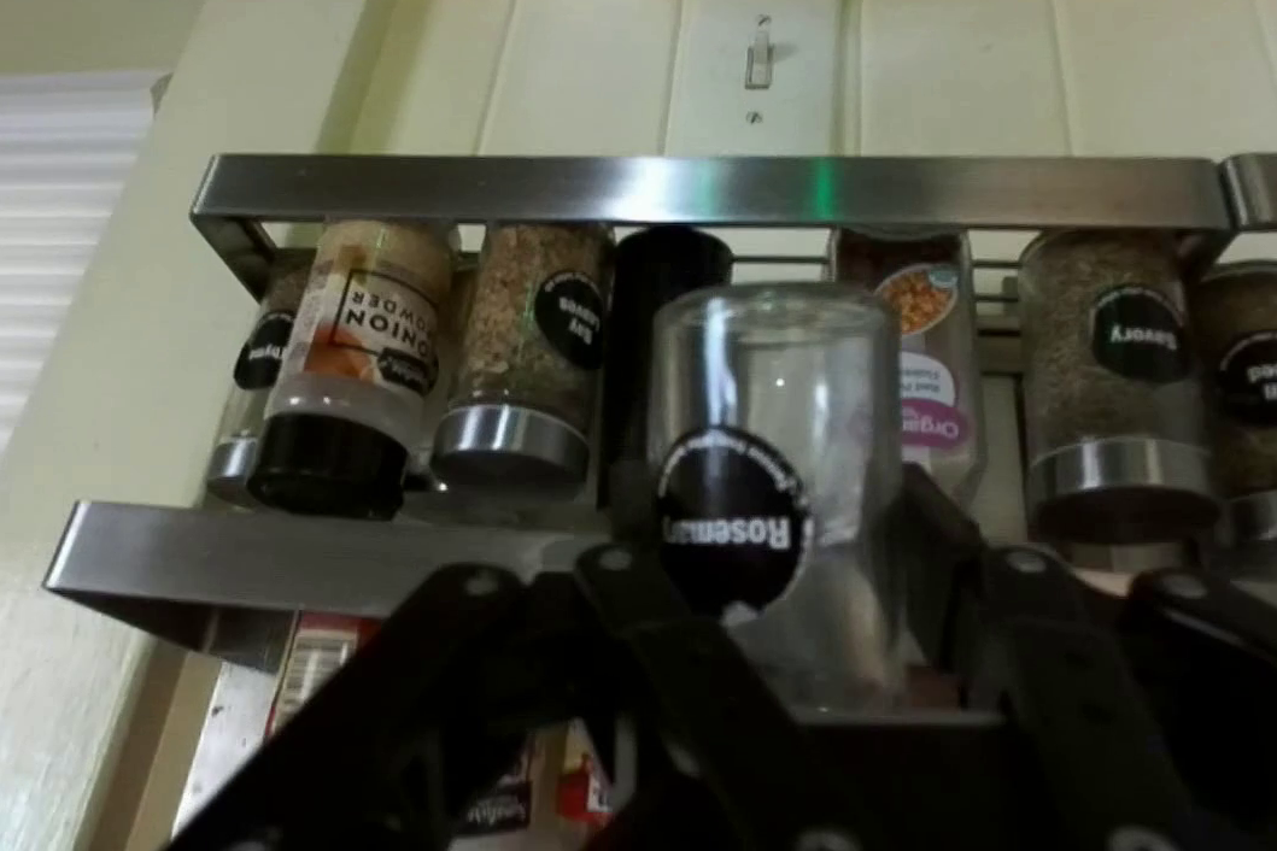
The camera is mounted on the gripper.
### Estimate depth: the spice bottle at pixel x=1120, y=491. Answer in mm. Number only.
222

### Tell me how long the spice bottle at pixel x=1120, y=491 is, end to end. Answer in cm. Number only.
8.7

